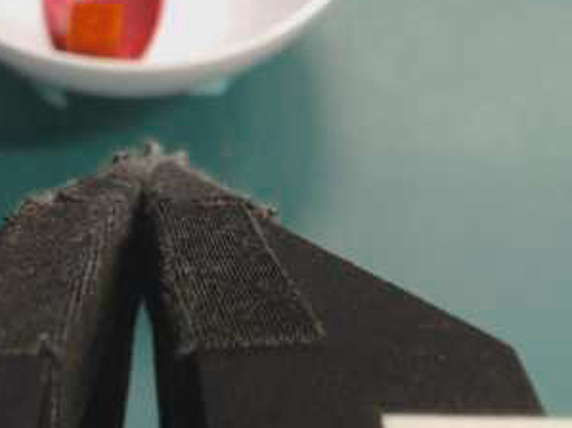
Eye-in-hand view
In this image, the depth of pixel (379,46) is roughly 37.2 centimetres.
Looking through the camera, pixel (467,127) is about 36.1 centimetres away.
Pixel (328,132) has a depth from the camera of 35.5 centimetres.
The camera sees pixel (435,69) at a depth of 37.0 centimetres.
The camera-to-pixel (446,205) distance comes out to 34.7 centimetres.
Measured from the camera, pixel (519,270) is 34.0 centimetres away.
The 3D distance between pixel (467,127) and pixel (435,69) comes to 2.1 centimetres.
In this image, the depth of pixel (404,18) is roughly 37.9 centimetres.
